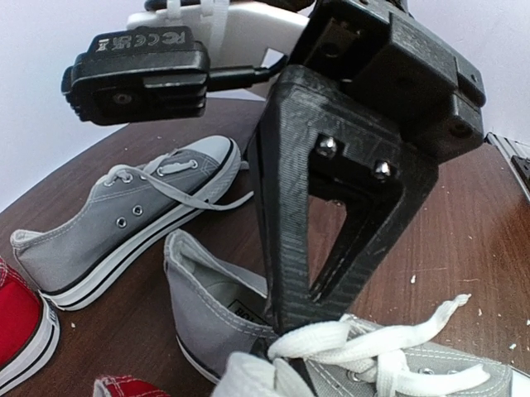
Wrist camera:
which direction in depth does the grey shoe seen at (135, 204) travel to get to the red sneaker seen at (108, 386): farther from the camera or closer to it?
(a) farther
(b) closer
b
Would the gripper be moving away from the grey shoe if it traveled left?
(a) Yes
(b) No
b
Does going left move the gripper away from the red sneaker?
(a) No
(b) Yes
a
In the frame, which way do you look from the grey shoe to find the red sneaker: down or up?
(a) up
(b) down
b
